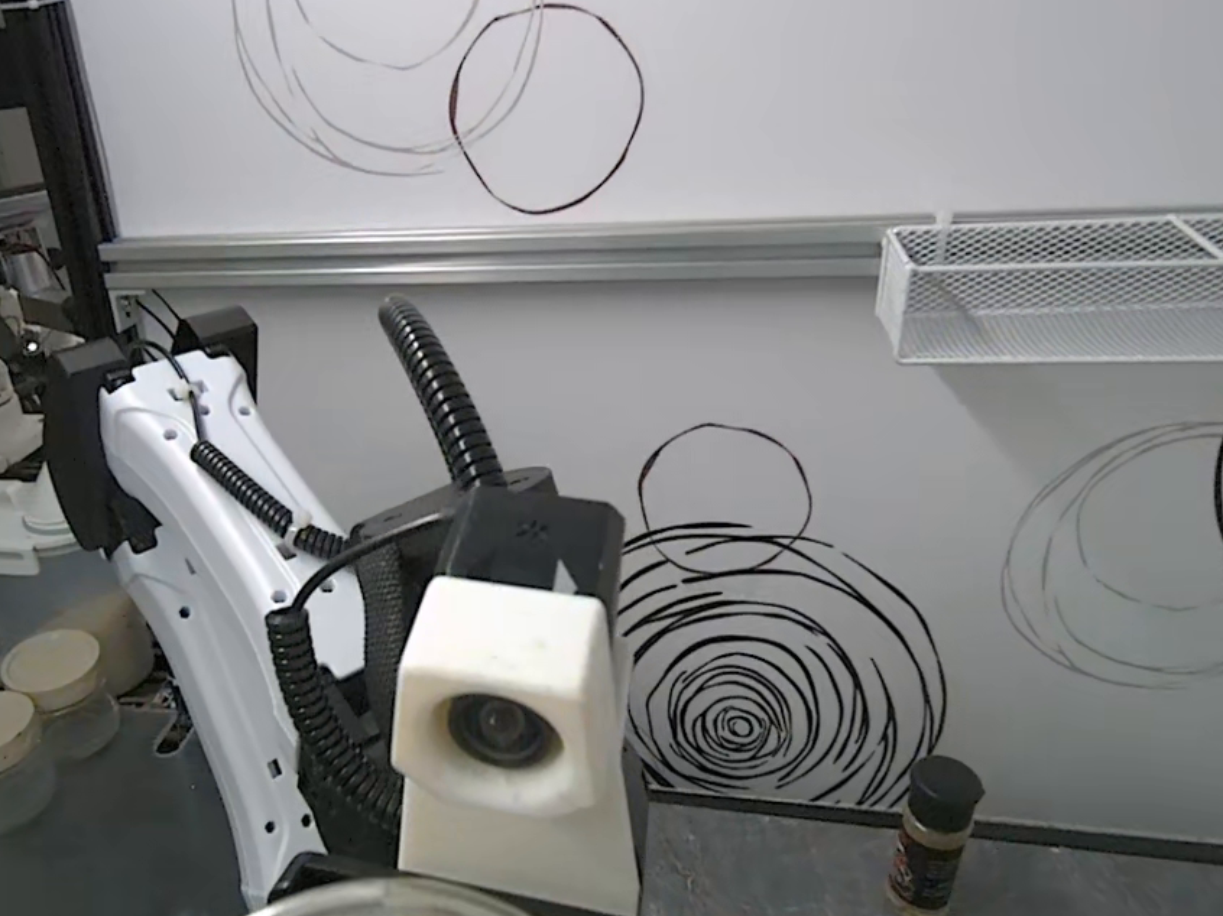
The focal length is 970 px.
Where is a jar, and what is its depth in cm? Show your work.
Location: (55, 662)
Edge pixels: (32, 635), (105, 747)
Size in pixels = √((105 - 32)² + (747 - 635)²) = 134 px
Physical size ≈ 10.8 cm
Distance from the camera = focal length × physical size / size in pixels = 970 × 10.8 / 134 = 78.2 cm
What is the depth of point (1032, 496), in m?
0.656
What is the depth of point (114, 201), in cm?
70.3
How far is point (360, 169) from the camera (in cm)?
65.4
